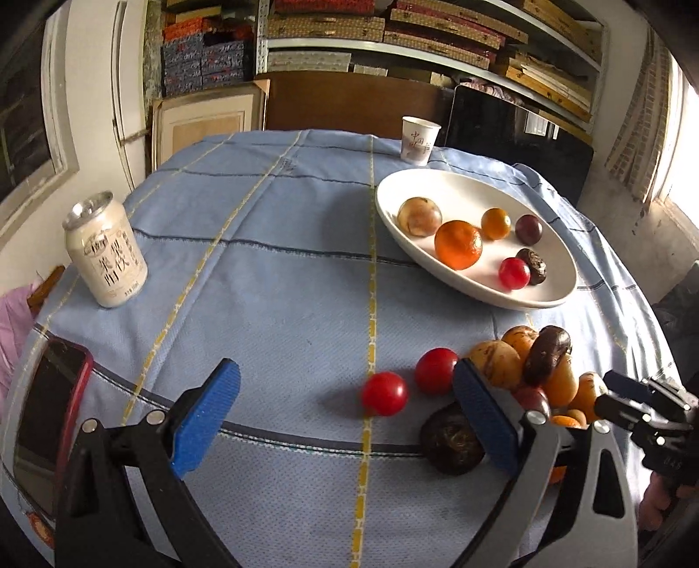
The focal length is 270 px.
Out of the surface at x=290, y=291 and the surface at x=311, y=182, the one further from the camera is the surface at x=311, y=182.
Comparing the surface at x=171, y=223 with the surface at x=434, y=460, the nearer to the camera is the surface at x=434, y=460.
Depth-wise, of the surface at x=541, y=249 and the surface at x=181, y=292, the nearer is the surface at x=181, y=292.
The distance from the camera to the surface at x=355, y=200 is 325 millimeters.
